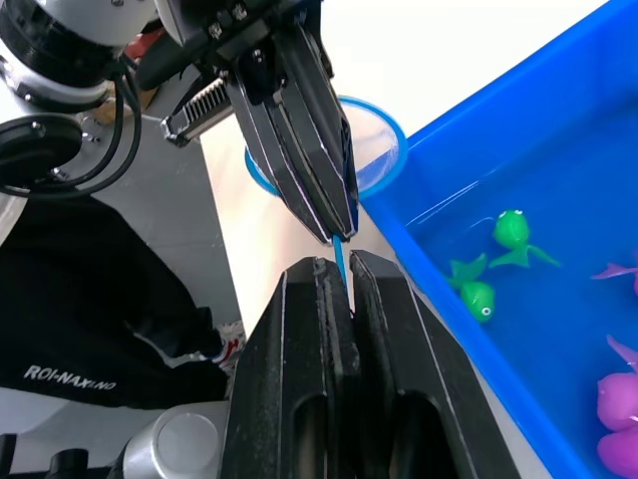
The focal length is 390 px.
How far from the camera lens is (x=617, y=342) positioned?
0.177m

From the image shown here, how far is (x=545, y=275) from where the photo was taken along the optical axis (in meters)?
0.210

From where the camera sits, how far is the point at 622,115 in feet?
0.791

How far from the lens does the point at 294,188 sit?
12.7cm

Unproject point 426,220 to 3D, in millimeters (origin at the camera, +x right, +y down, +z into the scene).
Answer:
(70, -12, 253)

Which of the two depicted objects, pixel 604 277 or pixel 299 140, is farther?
pixel 604 277

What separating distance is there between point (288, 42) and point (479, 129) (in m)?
0.134

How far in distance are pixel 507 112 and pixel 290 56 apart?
0.148m

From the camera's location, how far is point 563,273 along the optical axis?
0.206 metres

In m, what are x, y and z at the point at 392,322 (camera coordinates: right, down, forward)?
(0.012, 0.014, 0.065)

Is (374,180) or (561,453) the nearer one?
(561,453)

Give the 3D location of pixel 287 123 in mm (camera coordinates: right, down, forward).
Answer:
(-11, -40, 133)

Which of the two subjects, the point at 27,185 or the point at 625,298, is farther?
the point at 27,185

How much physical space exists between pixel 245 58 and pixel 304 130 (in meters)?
0.040

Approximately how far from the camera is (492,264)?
8.68 inches

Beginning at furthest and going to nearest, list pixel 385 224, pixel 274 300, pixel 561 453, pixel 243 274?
pixel 243 274 → pixel 385 224 → pixel 561 453 → pixel 274 300

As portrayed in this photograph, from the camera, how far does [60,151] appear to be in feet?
0.824

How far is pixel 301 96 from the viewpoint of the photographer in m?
0.132

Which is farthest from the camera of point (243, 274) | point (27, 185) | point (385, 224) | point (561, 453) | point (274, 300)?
point (243, 274)

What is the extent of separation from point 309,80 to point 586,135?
8.08 inches

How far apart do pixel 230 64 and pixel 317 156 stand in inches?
2.12

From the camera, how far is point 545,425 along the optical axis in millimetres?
129

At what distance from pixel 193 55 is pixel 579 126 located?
235 mm
